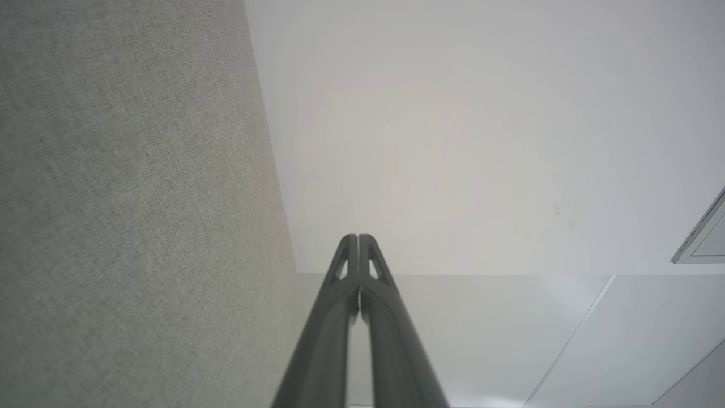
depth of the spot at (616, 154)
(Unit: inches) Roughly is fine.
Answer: Somewhere near 23 in.
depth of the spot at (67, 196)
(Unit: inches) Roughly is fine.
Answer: Somewhere near 5 in.
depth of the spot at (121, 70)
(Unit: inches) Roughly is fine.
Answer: Somewhere near 6 in.
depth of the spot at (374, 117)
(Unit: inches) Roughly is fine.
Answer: Somewhere near 22 in.
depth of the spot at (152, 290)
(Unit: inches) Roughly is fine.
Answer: Somewhere near 7 in.
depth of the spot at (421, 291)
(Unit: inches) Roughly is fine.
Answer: Somewhere near 34 in.
